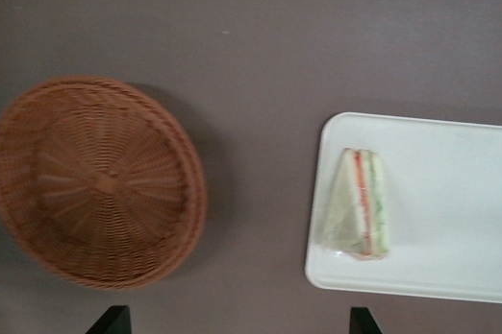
Operator: Would you say the reddish-brown wicker basket at <96, 178> is less than 20 cm from the gripper's fingertips?
Robot: nope
